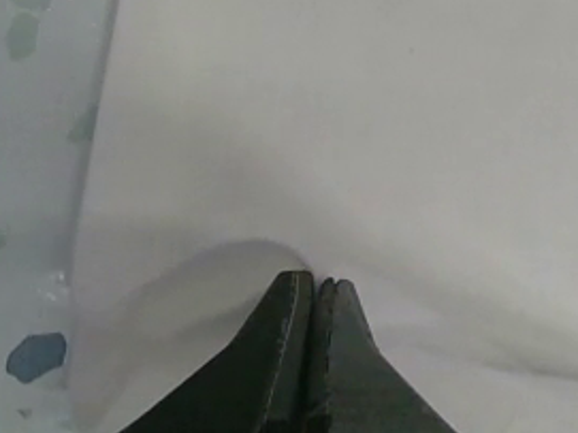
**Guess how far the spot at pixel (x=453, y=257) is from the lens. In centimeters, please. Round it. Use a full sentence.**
The spot at pixel (x=453, y=257) sits 26 cm from the camera.

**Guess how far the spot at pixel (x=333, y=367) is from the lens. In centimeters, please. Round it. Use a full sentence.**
The spot at pixel (x=333, y=367) sits 10 cm from the camera.

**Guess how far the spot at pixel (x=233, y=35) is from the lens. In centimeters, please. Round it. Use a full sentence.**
The spot at pixel (x=233, y=35) sits 22 cm from the camera.

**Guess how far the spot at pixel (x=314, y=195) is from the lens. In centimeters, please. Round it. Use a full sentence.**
The spot at pixel (x=314, y=195) sits 23 cm from the camera.

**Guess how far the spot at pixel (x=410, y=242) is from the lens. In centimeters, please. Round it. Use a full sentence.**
The spot at pixel (x=410, y=242) sits 25 cm from the camera.

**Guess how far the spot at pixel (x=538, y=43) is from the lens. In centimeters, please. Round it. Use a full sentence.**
The spot at pixel (x=538, y=43) sits 25 cm from the camera.

